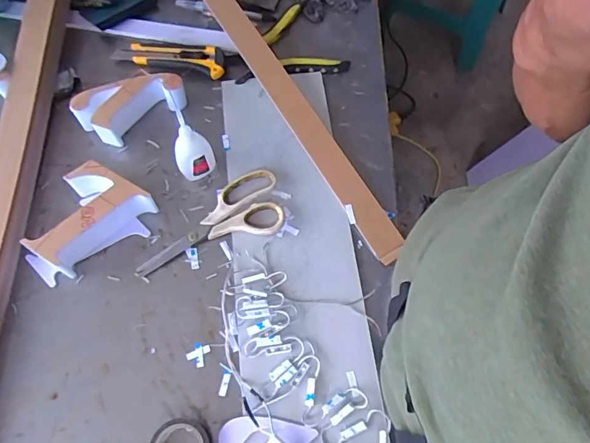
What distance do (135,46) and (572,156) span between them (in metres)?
0.575

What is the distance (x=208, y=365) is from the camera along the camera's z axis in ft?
1.597

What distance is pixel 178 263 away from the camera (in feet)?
1.760

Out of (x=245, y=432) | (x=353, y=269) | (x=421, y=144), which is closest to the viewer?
(x=245, y=432)

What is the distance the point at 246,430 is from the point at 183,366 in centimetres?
9.3

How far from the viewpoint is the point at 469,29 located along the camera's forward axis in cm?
149.2

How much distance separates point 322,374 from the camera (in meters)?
0.479

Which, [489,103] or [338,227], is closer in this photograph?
[338,227]

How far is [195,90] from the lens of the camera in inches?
25.24

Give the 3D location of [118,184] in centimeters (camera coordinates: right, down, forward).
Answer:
(-20.0, -4.1, 53.1)

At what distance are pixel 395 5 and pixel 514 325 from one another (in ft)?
5.241

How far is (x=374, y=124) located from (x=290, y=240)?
0.200 m

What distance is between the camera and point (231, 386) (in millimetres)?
478

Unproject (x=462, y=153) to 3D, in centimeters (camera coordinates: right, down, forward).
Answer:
(53.0, -21.6, 149.8)

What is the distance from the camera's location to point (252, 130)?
0.619 meters

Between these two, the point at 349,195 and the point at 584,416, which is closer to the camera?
the point at 584,416

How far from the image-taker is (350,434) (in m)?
0.451

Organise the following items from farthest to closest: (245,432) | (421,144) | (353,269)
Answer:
1. (421,144)
2. (353,269)
3. (245,432)

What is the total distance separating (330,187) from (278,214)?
0.253 feet

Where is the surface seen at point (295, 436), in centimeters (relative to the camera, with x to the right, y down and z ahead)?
(0.1, 20.8, 45.0)

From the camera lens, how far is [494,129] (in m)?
1.509

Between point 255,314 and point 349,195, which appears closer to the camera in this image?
point 255,314

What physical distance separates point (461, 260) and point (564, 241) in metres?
0.064
